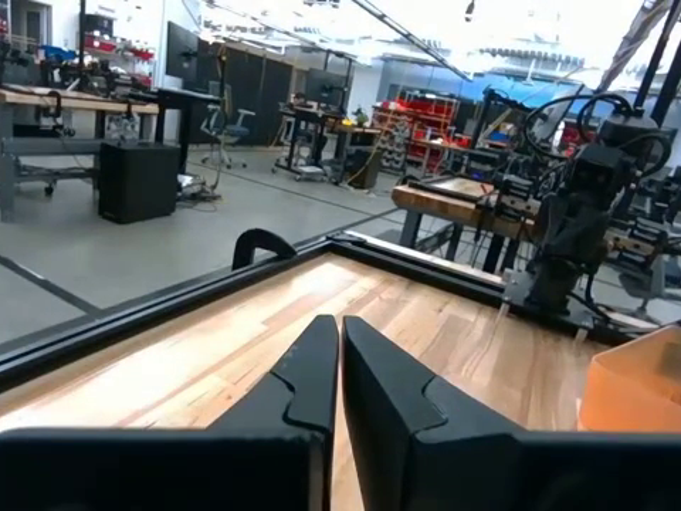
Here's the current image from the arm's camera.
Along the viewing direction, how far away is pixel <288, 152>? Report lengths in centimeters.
583.0 cm
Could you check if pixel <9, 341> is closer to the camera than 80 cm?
No
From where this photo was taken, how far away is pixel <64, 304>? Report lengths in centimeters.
205.0 cm
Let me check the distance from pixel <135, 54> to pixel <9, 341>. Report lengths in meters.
2.970 m
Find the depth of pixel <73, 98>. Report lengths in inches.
108.4 in
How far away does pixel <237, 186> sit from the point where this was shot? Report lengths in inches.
198.1 in
